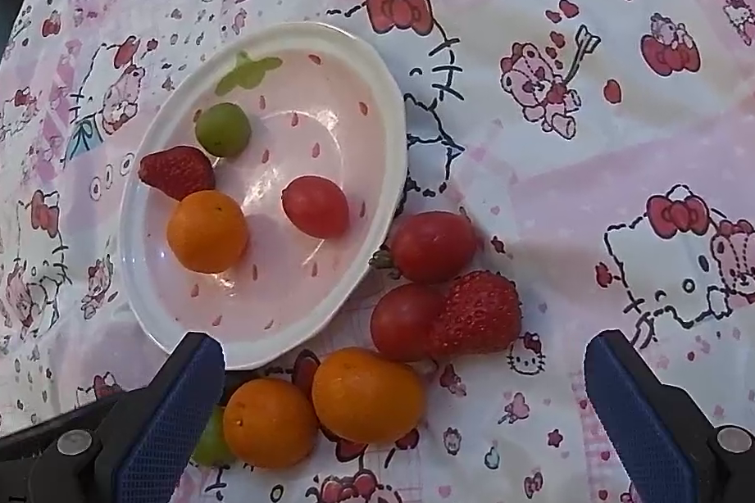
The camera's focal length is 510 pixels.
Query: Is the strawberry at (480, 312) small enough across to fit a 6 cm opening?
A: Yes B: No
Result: A
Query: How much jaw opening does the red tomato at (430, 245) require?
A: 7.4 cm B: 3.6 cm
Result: B
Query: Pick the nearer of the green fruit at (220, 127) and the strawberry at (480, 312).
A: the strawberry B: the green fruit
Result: A
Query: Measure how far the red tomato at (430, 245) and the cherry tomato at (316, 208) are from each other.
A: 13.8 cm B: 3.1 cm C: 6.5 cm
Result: C
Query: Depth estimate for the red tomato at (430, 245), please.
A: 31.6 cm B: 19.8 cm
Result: B
